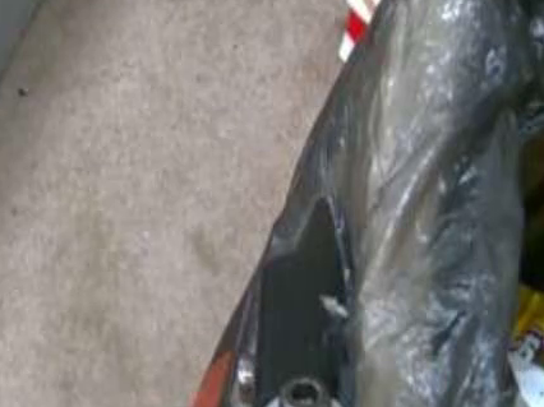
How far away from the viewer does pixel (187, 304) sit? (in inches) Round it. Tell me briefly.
The estimated depth of pixel (187, 304) from the camera is 22 in.
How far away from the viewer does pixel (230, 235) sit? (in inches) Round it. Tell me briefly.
The estimated depth of pixel (230, 235) from the camera is 23 in.
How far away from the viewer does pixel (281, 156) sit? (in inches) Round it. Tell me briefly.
The estimated depth of pixel (281, 156) from the camera is 25 in.
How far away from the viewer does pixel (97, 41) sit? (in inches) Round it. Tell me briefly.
The estimated depth of pixel (97, 41) from the camera is 28 in.
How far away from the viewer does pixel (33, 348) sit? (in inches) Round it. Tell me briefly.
The estimated depth of pixel (33, 348) from the camera is 21 in.
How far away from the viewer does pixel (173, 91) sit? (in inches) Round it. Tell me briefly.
The estimated depth of pixel (173, 91) from the camera is 27 in.
